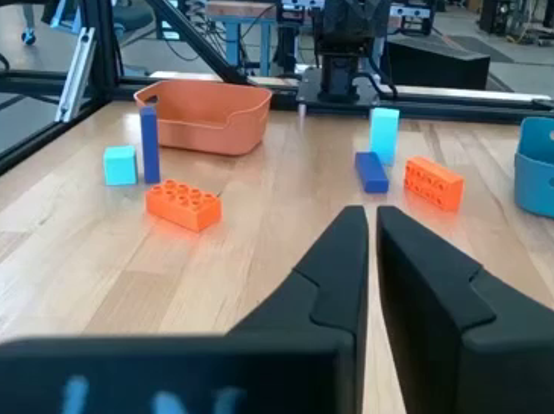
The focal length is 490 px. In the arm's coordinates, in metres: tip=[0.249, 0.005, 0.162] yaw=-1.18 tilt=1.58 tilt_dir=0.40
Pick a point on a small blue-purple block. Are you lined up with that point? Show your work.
Small blue-purple block: at (371, 172)
Going straight down, the gripper lands: below the image
Offset right in the image ~ 0.041 m
Offset up in the image ~ 0.394 m
Image right, in the arm's axes = (cos(yaw), sin(yaw)) = (cos(-1.18), sin(-1.18)) = (0.381, -0.925)
Image up, in the arm's axes = (-sin(yaw), cos(yaw)) = (0.925, 0.381)
Move = offset right * image right + offset up * image up = 0.041 * (0.381, -0.925) + 0.394 * (0.925, 0.381) = (0.380, 0.112) m
New position = tip + move = (0.249, 0.005) + (0.380, 0.112) = (0.629, 0.117) m
Length of the move = sqrt(0.380**2 + 0.112**2) = 0.396 m
Lined up (within 0.02 m)? 0.396 >= 0.02, so no
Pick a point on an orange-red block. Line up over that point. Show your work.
Orange-red block: at (431, 179)
Going straight down, the gripper lands: below the image
Offset right in the image ~ 0.098 m
Offset up in the image ~ 0.353 m
Image right, in the arm's axes = (cos(yaw), sin(yaw)) = (cos(-1.18), sin(-1.18)) = (0.381, -0.925)
Image up, in the arm's axes = (-sin(yaw), cos(yaw)) = (0.925, 0.381)
Move = offset right * image right + offset up * image up = 0.098 * (0.381, -0.925) + 0.353 * (0.925, 0.381) = (0.364, 0.044) m
New position = tip + move = (0.249, 0.005) + (0.364, 0.044) = (0.613, 0.049) m
Length of the move = sqrt(0.364**2 + 0.044**2) = 0.367 m
Lined up before moving (within 0.02 m)? 0.367 >= 0.02, so no
